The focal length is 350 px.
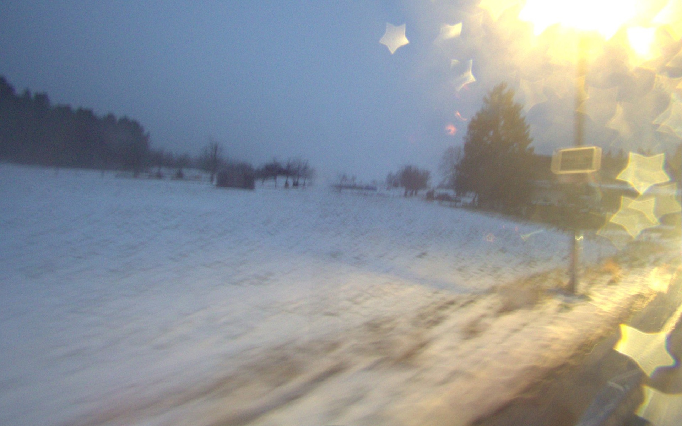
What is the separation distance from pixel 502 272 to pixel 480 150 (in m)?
44.7

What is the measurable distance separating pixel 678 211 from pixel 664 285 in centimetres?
4616

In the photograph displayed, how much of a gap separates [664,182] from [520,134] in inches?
938

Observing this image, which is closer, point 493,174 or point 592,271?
point 592,271

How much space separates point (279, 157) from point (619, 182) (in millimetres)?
58733

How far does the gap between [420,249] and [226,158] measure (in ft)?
225

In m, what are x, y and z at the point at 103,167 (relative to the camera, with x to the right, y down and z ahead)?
(-44.22, -7.55, 66.81)

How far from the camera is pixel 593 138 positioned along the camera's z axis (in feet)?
20.8

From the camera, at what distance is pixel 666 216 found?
41482mm

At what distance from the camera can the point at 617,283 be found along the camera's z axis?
7629mm

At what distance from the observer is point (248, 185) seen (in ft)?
197

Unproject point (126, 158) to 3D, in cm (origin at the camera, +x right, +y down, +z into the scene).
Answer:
(-4404, -1014, 7408)

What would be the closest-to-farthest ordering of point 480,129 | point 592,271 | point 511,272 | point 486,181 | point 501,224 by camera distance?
point 592,271
point 511,272
point 501,224
point 486,181
point 480,129

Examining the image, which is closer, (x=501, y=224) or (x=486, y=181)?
(x=501, y=224)

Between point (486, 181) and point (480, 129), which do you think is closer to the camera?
point (486, 181)

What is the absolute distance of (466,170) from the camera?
5489cm

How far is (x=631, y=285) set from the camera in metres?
7.24

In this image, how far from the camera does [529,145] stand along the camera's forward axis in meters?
51.4

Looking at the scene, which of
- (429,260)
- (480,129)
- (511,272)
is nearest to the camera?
(511,272)

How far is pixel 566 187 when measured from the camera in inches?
1647

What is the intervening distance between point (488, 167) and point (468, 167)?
4616 millimetres

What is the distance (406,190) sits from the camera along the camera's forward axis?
252 feet

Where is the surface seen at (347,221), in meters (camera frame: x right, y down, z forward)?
(0.66, 0.70, 20.45)
